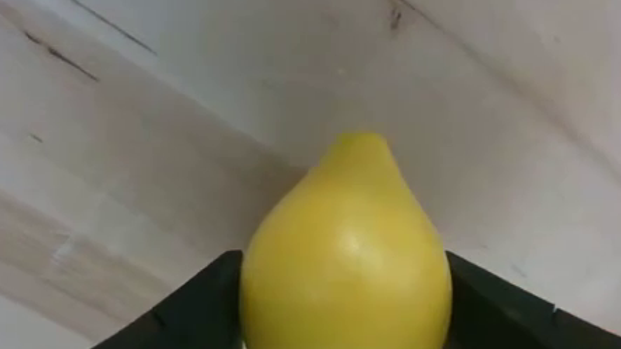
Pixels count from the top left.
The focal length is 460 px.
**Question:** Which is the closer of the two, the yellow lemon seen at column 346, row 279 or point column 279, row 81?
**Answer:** yellow lemon seen at column 346, row 279

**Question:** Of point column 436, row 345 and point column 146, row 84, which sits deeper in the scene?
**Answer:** point column 146, row 84

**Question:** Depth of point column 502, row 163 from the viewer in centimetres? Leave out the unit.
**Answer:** 11.5

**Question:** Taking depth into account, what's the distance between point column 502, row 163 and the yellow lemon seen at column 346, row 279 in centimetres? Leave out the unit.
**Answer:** 5.8

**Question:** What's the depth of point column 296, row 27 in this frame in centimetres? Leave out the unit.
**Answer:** 10.5

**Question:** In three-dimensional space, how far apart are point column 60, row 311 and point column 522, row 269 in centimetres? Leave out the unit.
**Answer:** 12.4

